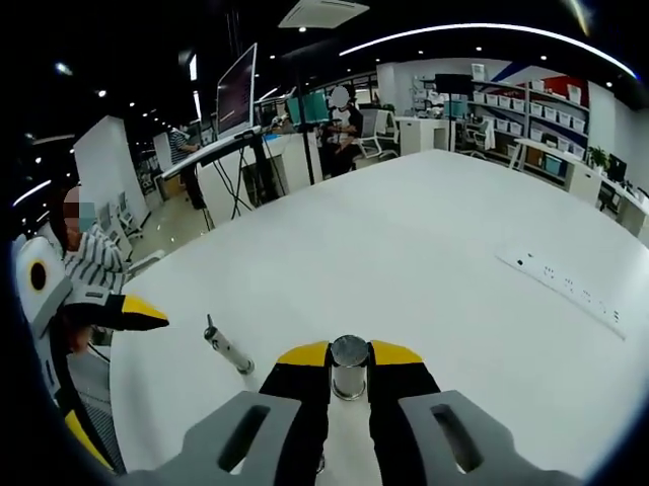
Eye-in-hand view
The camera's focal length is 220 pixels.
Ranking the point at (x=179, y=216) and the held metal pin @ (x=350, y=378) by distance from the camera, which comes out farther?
The point at (x=179, y=216), I'd say.
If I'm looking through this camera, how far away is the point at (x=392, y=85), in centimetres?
The camera is 442.5cm from the point at (x=392, y=85).
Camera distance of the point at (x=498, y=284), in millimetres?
It's roughly 205mm from the lens.
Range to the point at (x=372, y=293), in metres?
0.230m from the camera.
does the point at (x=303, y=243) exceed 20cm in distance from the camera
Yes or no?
yes
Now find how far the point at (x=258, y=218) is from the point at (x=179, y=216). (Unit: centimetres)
Around 324.9cm.
